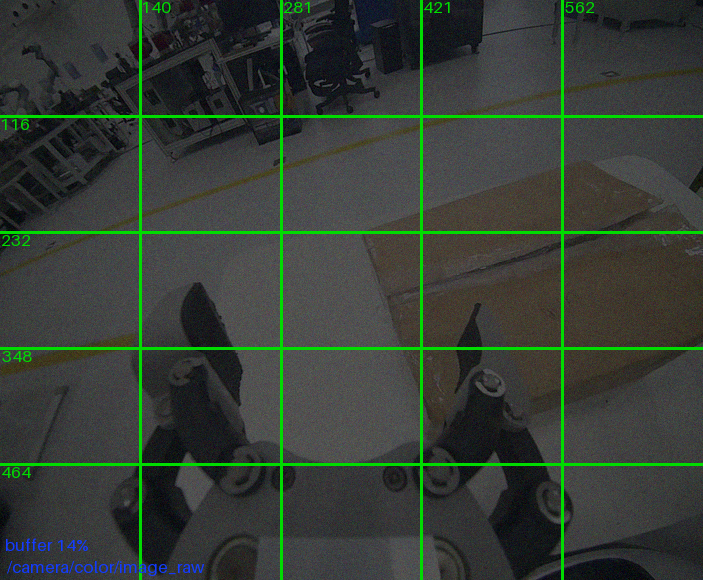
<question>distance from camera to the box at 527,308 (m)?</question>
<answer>Approx. 0.229m</answer>
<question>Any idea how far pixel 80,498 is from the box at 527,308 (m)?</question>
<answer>Approx. 1.715m</answer>
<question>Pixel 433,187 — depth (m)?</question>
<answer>Approx. 1.552m</answer>
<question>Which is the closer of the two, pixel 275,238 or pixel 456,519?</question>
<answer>Pixel 456,519</answer>
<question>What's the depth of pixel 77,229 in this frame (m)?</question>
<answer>Approx. 2.677m</answer>
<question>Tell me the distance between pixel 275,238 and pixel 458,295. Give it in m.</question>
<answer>Approx. 1.537m</answer>
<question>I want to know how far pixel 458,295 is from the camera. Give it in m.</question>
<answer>Approx. 0.254m</answer>
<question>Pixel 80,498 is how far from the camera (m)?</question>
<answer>Approx. 0.979m</answer>
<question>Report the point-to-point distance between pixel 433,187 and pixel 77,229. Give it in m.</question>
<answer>Approx. 3.617m</answer>
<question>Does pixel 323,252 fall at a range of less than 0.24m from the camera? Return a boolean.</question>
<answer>False</answer>
